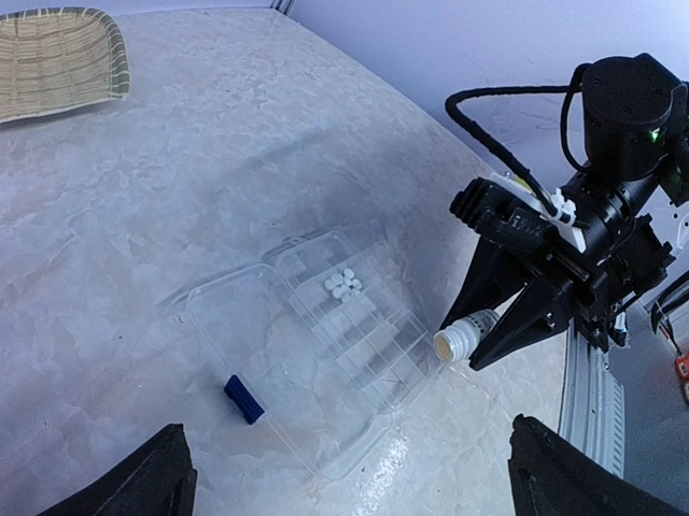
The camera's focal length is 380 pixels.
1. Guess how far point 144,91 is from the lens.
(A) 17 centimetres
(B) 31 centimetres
(B)
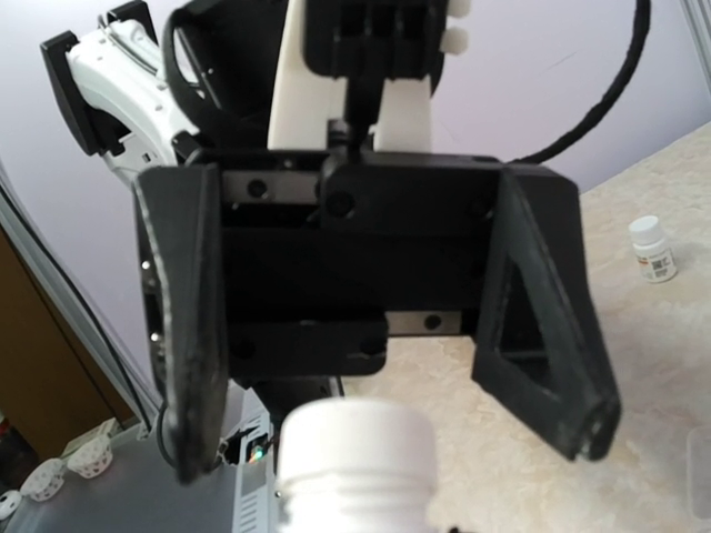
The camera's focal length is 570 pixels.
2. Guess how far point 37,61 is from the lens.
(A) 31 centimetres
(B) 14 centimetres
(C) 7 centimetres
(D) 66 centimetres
(D)
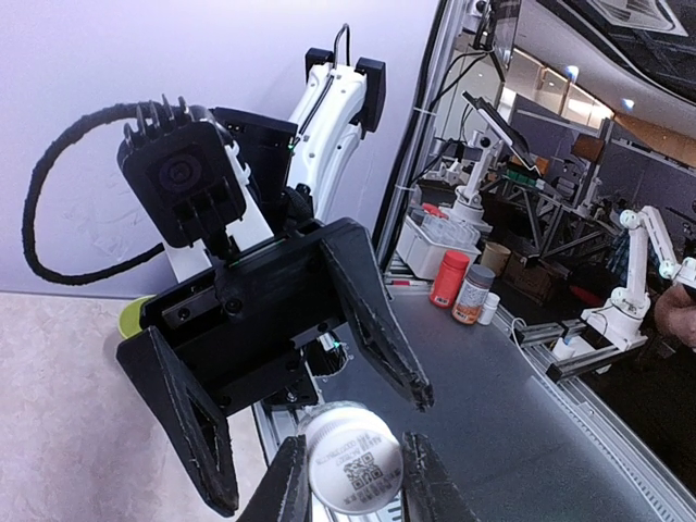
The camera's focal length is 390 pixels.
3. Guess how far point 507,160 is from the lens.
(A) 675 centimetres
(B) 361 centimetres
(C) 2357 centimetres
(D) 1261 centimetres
(B)
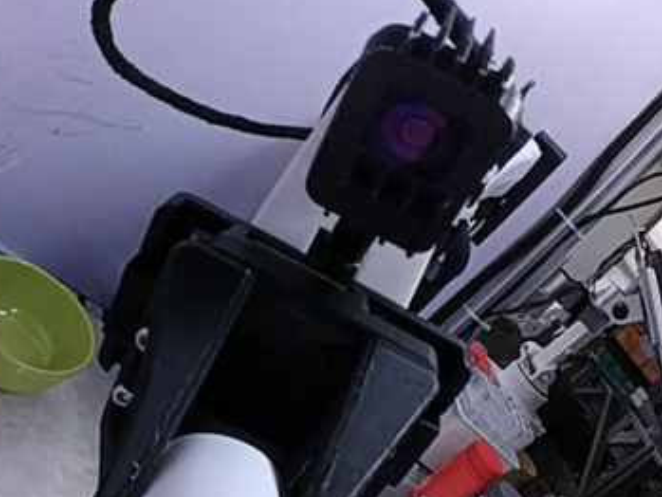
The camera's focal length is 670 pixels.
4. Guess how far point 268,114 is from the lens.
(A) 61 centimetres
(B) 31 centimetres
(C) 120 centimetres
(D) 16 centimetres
(A)
